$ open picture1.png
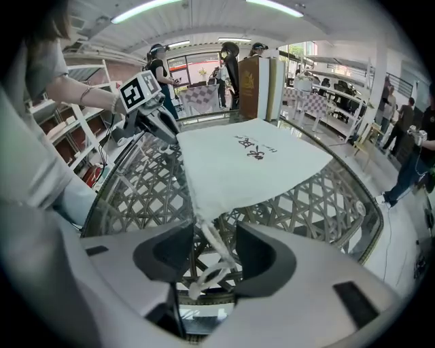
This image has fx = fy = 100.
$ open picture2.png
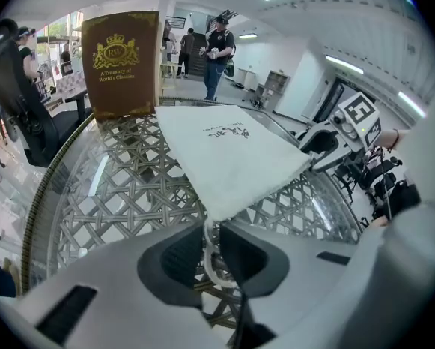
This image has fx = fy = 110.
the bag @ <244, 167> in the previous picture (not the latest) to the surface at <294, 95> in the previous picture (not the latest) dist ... 2329 mm
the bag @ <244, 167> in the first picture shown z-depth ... 169 mm
